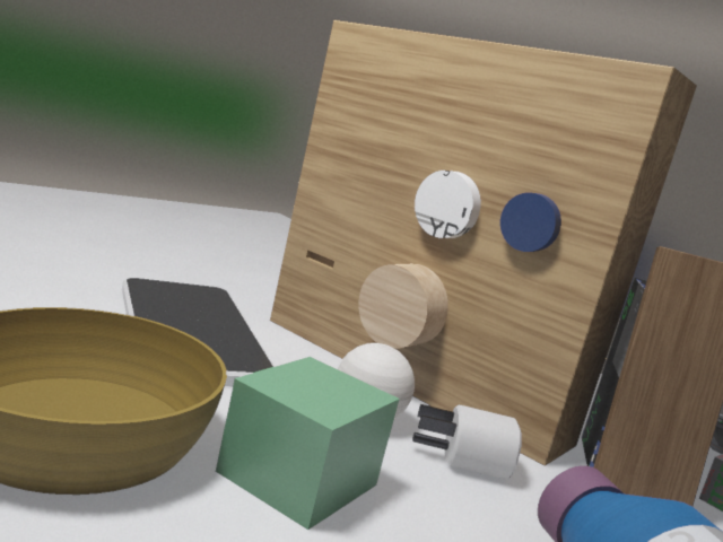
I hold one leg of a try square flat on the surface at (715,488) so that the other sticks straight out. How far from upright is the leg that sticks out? 90 degrees.
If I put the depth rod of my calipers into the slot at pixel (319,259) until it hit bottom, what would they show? 0.4 cm.
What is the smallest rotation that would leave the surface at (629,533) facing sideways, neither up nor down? 47 degrees.
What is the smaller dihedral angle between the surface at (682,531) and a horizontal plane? 16 degrees.
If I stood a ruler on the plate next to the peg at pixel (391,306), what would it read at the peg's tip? 2.1 cm.
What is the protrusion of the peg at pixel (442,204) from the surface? 0.8 cm.
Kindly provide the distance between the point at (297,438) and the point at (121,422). 6.0 cm.
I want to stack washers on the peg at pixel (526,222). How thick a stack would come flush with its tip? 0.7 cm.
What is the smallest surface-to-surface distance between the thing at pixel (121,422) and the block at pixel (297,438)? 0.5 cm.
